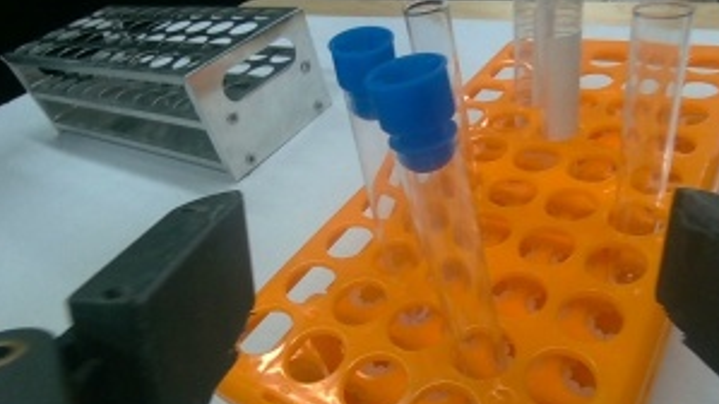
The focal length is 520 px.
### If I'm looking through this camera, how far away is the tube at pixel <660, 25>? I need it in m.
0.134 m

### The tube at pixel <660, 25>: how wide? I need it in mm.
15 mm

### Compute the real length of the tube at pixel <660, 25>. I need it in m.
0.070 m

